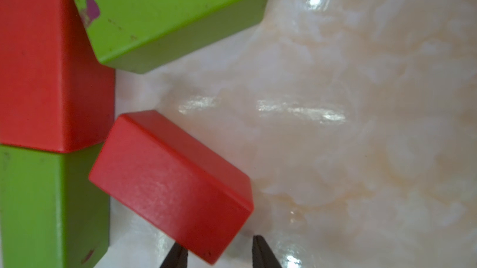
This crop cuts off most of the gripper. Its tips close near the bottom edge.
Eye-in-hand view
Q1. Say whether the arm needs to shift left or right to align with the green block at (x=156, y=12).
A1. left

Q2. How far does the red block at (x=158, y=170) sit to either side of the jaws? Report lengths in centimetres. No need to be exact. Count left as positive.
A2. 2

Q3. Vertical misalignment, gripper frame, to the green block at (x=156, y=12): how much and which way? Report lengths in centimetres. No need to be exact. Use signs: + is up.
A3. 9

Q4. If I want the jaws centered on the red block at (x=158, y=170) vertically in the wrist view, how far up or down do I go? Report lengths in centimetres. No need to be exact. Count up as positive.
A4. 5

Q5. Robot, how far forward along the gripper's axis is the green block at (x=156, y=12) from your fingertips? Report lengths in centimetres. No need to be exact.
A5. 1

